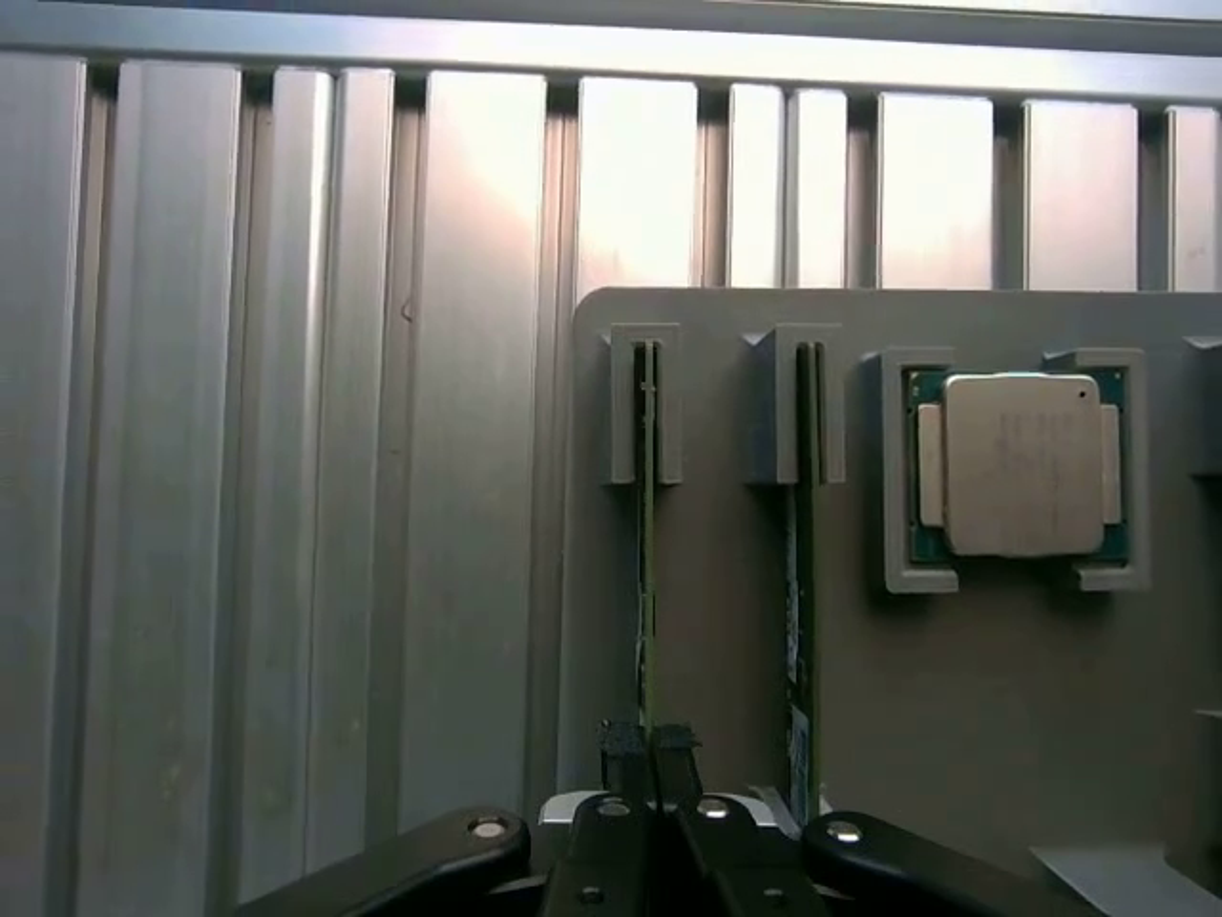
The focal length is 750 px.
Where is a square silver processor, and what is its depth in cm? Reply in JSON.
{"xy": [1020, 430], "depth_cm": 17.6}
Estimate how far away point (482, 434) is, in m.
0.19
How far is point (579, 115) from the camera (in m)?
0.20
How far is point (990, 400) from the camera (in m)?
0.18
